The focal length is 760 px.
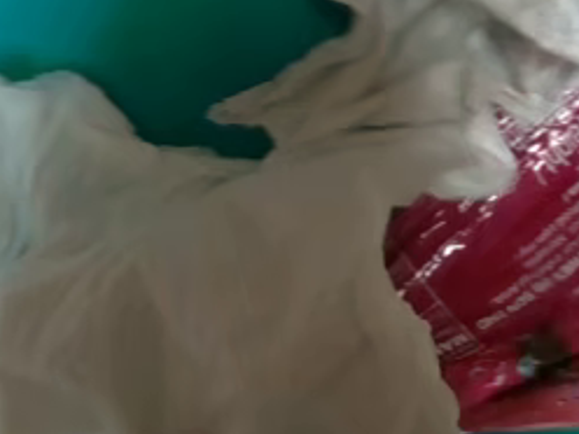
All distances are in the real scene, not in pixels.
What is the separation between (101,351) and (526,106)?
0.071 metres

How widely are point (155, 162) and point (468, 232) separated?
51 mm

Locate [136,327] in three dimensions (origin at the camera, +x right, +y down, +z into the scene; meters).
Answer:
(-0.022, 0.016, 0.112)

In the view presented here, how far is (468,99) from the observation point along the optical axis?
0.106m

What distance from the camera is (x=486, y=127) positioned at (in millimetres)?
106

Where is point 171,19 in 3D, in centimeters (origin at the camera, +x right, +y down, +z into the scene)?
(-1.9, -3.1, 12.1)

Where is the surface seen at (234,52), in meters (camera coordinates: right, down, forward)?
(-0.009, -0.026, 0.121)

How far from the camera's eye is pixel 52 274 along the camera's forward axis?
0.400ft

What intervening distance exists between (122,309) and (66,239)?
0.060ft

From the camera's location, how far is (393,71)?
0.111 metres

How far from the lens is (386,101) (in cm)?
11.1

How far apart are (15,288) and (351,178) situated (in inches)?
2.27

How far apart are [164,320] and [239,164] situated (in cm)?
2.9

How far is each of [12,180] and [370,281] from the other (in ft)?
0.204

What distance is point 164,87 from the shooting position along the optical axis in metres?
0.124

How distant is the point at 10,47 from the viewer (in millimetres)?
125

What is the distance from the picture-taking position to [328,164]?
0.111 m

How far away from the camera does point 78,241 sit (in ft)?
0.404
